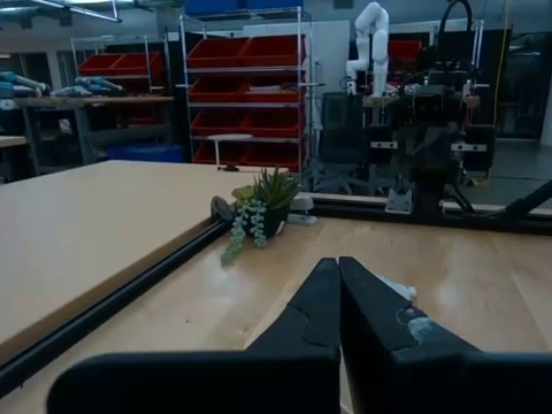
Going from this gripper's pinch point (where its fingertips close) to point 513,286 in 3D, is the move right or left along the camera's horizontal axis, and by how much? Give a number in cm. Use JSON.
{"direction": "right", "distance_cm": 29.5}

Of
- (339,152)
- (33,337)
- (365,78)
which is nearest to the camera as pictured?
(33,337)

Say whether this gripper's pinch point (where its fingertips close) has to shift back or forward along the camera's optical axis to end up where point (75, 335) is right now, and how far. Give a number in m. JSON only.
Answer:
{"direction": "forward", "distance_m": 0.286}

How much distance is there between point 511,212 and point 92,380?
2.487 ft

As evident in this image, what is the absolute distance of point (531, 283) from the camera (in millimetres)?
473

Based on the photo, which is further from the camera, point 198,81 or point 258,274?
point 198,81

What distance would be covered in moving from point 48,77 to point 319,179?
400.0 cm

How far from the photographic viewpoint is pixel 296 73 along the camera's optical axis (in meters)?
3.311

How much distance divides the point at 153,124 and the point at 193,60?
798 mm

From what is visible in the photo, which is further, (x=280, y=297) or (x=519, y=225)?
(x=519, y=225)

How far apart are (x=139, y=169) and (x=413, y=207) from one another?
0.869 metres

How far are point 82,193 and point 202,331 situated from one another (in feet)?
2.256

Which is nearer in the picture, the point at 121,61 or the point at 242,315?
the point at 242,315

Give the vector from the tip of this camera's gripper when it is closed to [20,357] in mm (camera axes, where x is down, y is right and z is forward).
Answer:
(117, -251, 246)

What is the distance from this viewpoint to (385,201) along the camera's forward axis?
78.8cm

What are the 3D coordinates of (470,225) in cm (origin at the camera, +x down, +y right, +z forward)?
(3.5, 36.4, 66.5)

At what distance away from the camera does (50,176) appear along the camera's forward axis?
1133 millimetres

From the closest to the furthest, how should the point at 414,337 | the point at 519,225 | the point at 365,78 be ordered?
the point at 414,337 < the point at 519,225 < the point at 365,78

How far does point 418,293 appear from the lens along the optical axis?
46.1cm

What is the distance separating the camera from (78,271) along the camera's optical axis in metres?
0.536

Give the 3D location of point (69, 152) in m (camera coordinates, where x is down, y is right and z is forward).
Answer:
(-0.541, -2.037, 3.838)

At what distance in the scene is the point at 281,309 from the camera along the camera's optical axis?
437 mm

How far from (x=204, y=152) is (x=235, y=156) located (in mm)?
321

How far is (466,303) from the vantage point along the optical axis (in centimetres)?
43.4

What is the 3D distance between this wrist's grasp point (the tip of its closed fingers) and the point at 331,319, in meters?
0.041

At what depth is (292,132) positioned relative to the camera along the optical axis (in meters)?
3.360

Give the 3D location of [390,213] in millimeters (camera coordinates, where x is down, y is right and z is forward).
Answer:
(12, 224, 713)
